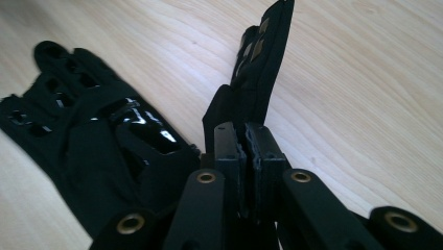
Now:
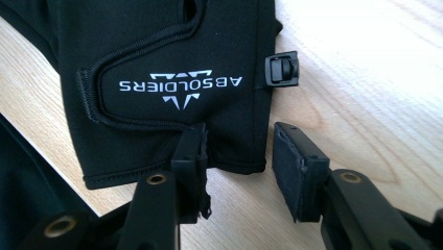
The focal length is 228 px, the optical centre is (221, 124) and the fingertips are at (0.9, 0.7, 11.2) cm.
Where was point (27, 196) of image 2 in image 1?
out of view
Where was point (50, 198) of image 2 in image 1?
out of view
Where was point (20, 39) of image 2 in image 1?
[23, 158]
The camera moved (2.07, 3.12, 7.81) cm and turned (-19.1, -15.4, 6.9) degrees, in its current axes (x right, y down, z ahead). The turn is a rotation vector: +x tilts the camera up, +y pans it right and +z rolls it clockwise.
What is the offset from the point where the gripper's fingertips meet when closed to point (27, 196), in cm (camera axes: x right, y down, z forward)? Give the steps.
Same point in image 1: out of view, so can't triangulate
Depth ≈ 16.5 cm
Right of the camera ≈ -14.2 cm
Down from the camera ≈ 5.3 cm
From the fingertips = (right, down, depth) - fingertips = (-14.2, 5.3, 16.5) - (0.9, 0.7, 11.2) = (-15.1, 4.6, 5.3) cm
Would closing now pinch that exact spot? no
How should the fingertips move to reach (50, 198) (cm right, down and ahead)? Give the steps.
Same point in image 1: out of view, so can't triangulate
Depth ≈ 16.2 cm
Right of the camera ≈ -12.3 cm
Down from the camera ≈ 5.3 cm
From the fingertips = (right, down, depth) - fingertips = (-12.3, 5.3, 16.2) - (0.9, 0.7, 11.2) = (-13.2, 4.6, 5.0) cm
Would closing now pinch that exact spot? no
